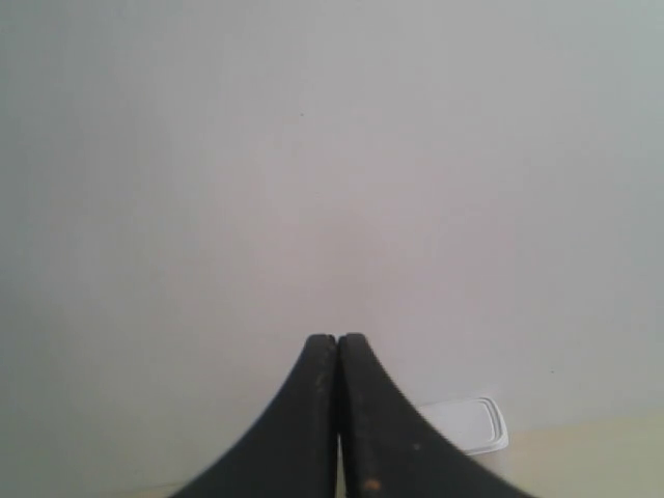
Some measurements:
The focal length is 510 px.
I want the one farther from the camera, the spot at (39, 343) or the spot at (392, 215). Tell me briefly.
The spot at (39, 343).

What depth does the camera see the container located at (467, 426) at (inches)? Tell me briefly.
26.7 in, roughly.

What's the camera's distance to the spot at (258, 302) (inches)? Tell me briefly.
29.8 in.

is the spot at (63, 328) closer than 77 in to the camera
Yes.

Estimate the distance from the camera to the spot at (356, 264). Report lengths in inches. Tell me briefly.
The depth is 28.2 in.

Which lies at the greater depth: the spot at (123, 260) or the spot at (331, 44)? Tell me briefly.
The farther one is the spot at (123, 260).

